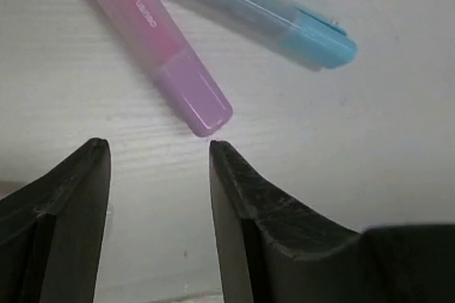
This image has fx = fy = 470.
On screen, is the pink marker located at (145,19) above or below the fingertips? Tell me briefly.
In the image, the pink marker located at (145,19) is above the fingertips.

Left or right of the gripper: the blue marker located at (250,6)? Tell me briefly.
Easy: right.

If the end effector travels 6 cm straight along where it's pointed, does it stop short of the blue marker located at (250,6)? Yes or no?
Yes.

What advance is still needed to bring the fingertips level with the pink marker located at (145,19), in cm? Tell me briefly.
Looks like 8.4 cm.

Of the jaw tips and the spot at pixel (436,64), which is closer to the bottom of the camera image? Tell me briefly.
The jaw tips are closer to the bottom edge than the spot at pixel (436,64).

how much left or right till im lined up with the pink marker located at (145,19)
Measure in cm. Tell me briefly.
Estimate: 0.8 cm left.

